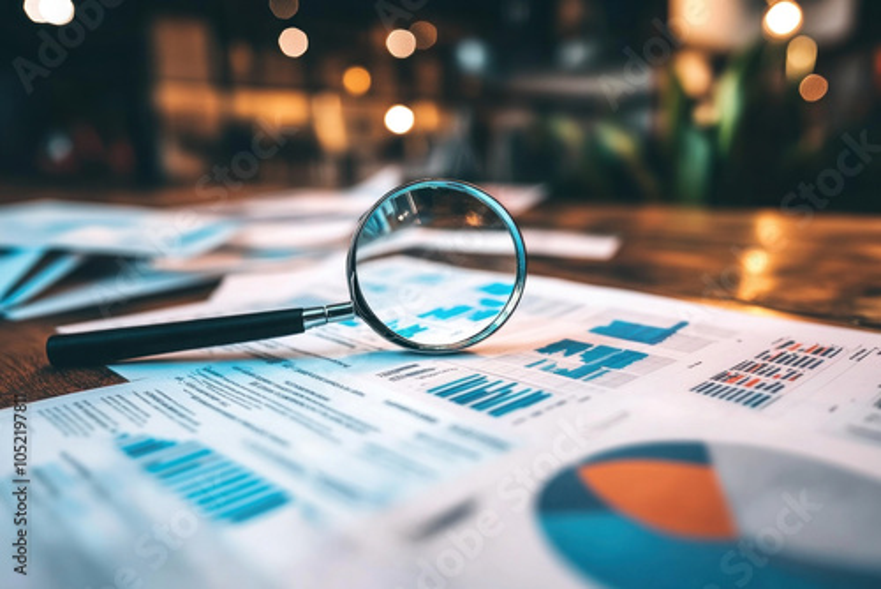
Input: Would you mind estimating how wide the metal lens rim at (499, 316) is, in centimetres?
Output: 7.3 centimetres
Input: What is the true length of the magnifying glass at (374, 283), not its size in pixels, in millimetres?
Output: 211 millimetres
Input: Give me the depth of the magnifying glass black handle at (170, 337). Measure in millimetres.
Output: 282 millimetres
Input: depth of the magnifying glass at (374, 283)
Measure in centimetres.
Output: 32.8 centimetres
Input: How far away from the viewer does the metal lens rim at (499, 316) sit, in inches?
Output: 12.5 inches
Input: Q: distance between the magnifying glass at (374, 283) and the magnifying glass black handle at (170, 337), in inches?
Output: 3.4 inches
